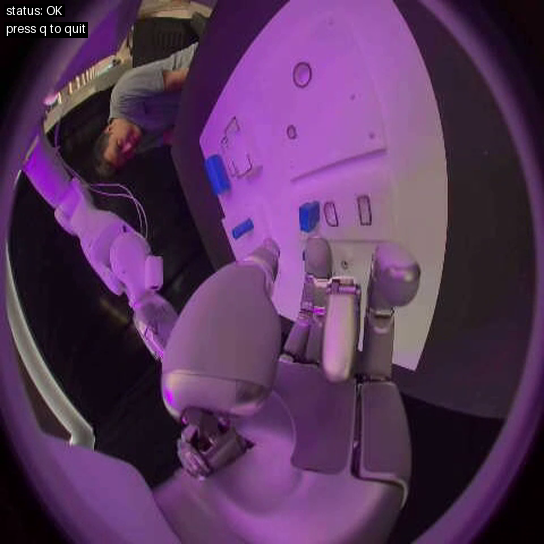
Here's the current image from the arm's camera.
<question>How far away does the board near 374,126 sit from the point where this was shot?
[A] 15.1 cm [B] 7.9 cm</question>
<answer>[B] 7.9 cm</answer>
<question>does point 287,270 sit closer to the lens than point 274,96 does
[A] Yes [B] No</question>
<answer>[B] No</answer>
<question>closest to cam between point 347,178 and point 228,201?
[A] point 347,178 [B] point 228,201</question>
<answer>[A] point 347,178</answer>
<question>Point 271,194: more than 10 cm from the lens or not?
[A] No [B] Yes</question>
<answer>[B] Yes</answer>
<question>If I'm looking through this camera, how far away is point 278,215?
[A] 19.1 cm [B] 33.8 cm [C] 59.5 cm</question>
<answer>[A] 19.1 cm</answer>
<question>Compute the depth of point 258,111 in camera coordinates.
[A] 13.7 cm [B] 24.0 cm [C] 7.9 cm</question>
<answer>[A] 13.7 cm</answer>
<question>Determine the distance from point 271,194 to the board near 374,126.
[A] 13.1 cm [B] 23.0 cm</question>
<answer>[A] 13.1 cm</answer>
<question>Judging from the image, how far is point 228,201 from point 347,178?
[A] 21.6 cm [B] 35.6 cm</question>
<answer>[A] 21.6 cm</answer>
